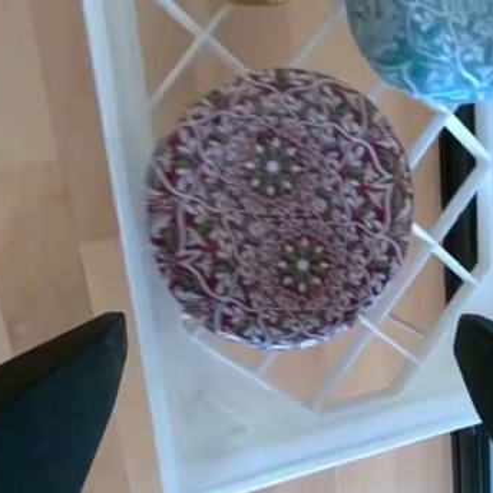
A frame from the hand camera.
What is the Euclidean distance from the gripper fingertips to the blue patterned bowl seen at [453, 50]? 7.5 centimeters.
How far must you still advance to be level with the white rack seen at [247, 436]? 2.2 centimeters.
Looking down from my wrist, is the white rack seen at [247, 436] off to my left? Yes.
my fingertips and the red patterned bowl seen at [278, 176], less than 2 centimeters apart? No.
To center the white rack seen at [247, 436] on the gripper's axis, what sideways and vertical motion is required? Left by 1.2 centimeters / down by 4.9 centimeters.
